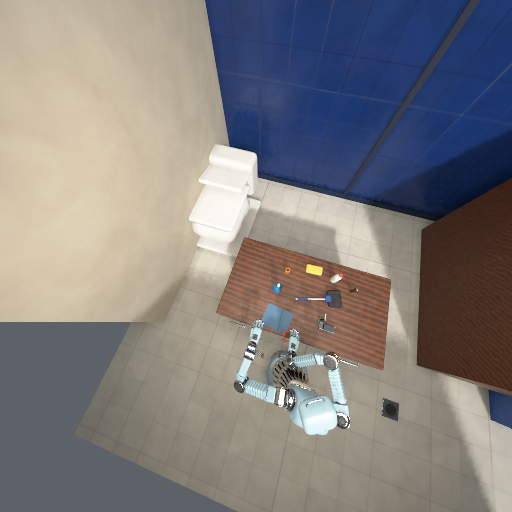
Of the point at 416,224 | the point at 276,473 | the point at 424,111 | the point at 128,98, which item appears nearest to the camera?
the point at 128,98

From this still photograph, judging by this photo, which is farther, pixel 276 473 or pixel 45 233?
pixel 276 473

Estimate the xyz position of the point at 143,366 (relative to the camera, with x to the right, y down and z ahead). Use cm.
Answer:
(-140.5, 138.0, 234.3)

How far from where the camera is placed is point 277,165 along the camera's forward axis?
2.96 meters

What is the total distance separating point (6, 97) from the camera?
0.75 metres

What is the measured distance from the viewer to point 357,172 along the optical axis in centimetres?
261.5

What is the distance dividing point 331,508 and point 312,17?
4476mm

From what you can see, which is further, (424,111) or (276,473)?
(276,473)

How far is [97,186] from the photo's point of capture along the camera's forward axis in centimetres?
118.1

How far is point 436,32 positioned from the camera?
1.38 m

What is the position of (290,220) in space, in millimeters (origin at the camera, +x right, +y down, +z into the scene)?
(551, -567, 2996)

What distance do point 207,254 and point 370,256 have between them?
2.42 m

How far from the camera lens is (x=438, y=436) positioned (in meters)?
2.07

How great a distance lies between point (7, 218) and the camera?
0.84m

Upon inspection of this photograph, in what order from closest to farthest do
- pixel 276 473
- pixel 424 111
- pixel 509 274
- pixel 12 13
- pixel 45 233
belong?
pixel 12 13, pixel 45 233, pixel 509 274, pixel 424 111, pixel 276 473

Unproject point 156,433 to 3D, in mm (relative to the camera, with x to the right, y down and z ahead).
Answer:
(-1123, 2004, 2119)

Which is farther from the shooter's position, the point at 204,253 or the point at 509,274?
the point at 204,253

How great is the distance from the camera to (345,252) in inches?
110.29

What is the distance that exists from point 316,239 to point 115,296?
2.55 meters

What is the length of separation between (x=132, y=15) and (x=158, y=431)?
3563 mm

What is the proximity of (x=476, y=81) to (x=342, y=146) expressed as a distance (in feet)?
3.59

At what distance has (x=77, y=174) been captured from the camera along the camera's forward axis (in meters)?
1.06

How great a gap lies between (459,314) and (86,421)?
14.097 ft
